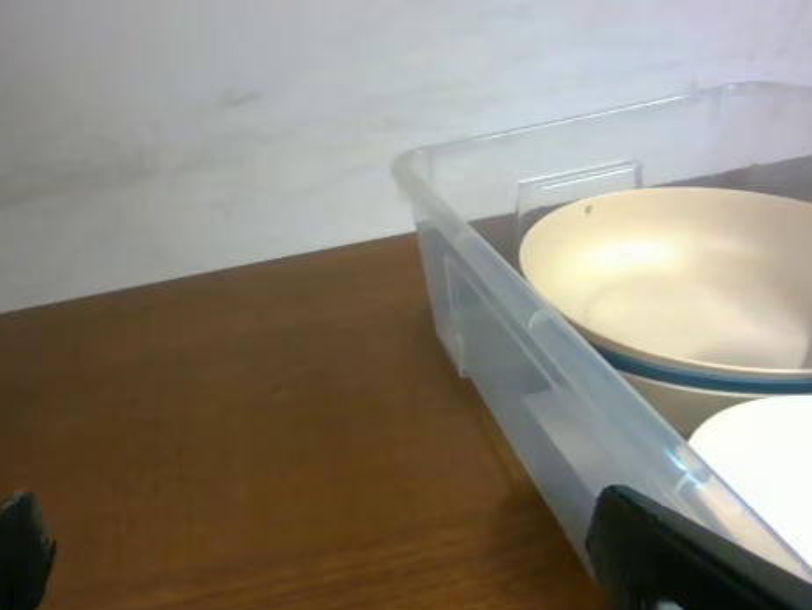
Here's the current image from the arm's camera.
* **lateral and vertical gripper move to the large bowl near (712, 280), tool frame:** 262 millimetres right / 73 millimetres down
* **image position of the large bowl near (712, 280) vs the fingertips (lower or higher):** higher
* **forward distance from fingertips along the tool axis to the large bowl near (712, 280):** 285 millimetres
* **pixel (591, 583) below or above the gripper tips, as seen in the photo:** below
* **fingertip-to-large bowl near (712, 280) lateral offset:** 262 millimetres right
